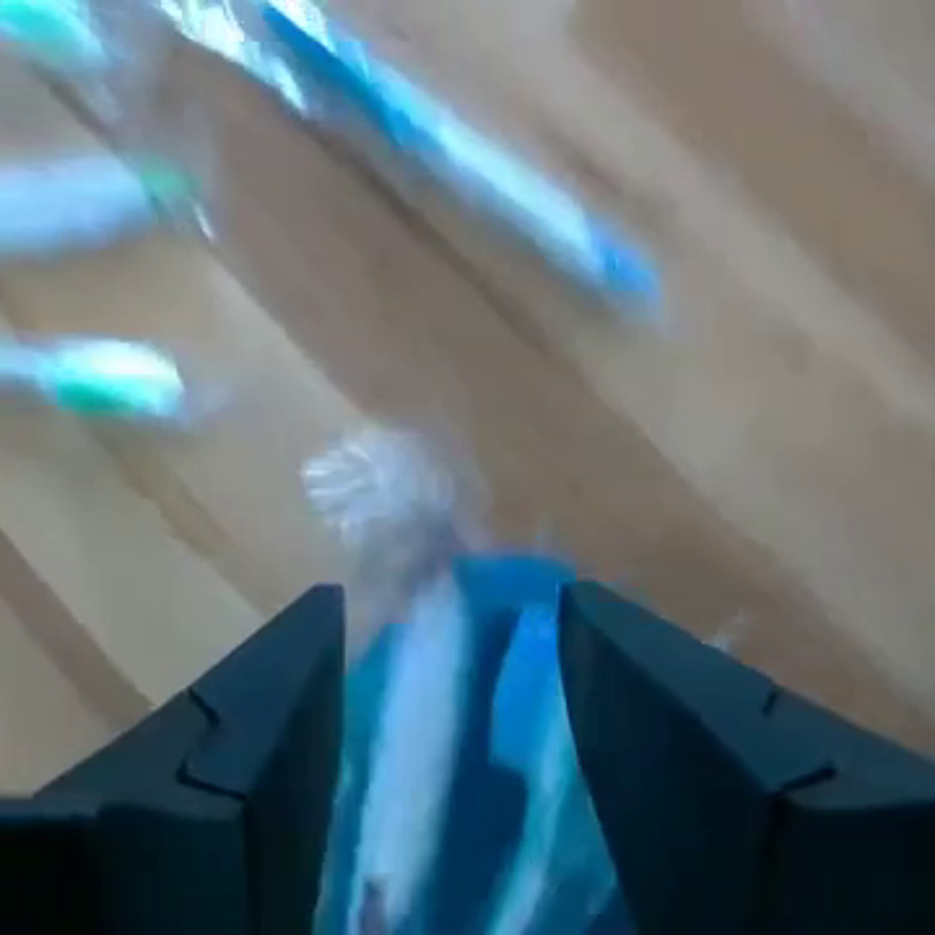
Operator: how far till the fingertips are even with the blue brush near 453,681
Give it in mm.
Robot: 67 mm
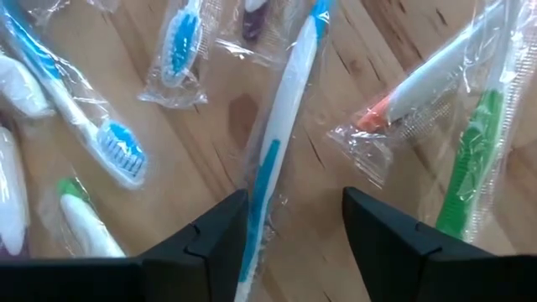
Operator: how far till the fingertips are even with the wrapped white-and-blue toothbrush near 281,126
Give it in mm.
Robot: 6 mm
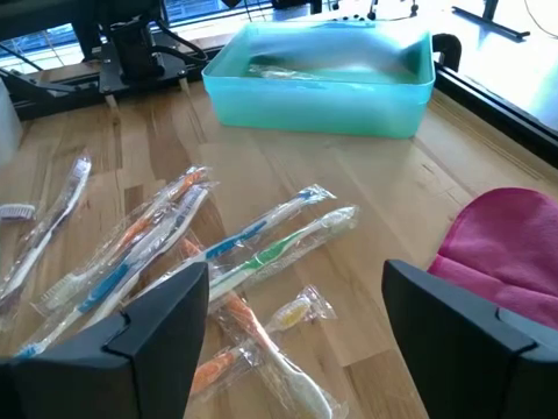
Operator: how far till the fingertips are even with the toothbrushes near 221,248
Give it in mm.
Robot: 186 mm
